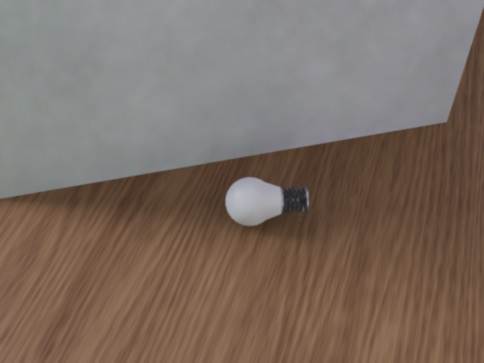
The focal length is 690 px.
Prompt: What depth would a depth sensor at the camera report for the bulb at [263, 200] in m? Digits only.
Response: 0.293

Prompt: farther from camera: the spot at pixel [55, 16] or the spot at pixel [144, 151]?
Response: spot at pixel [144, 151]

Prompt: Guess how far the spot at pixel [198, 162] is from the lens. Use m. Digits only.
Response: 0.332

